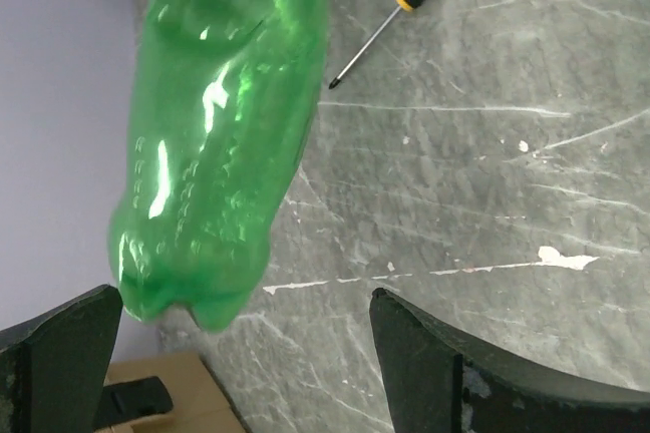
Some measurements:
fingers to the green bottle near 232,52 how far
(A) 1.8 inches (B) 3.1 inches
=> B
